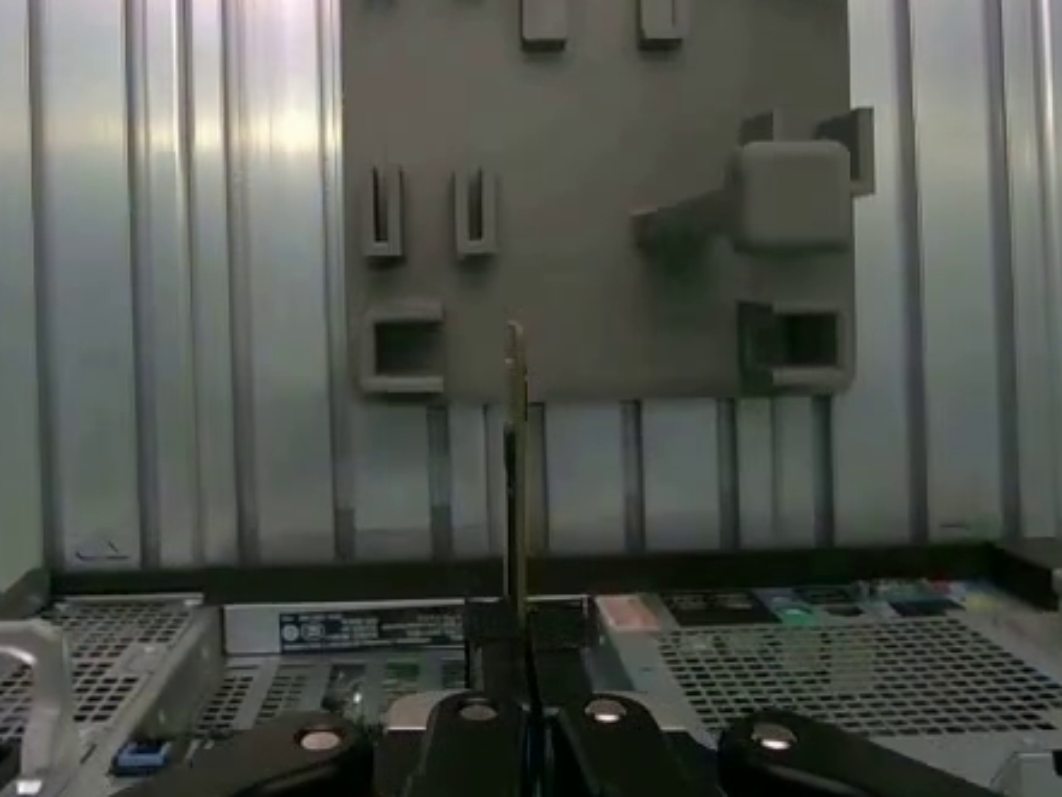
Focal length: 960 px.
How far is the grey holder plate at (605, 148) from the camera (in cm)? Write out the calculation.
Physical span ≈ 20.2 cm
Opposite edges: (344, 139), (871, 125)
Span in the image = √((871 - 344)² + (139 - 125)²) = 527 px
Distance = focal length × physical span / span in the image = 960 × 20.2 / 527 = 36.8 cm
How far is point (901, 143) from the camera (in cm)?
39.7
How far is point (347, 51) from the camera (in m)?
0.387
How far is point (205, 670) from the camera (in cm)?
34.0
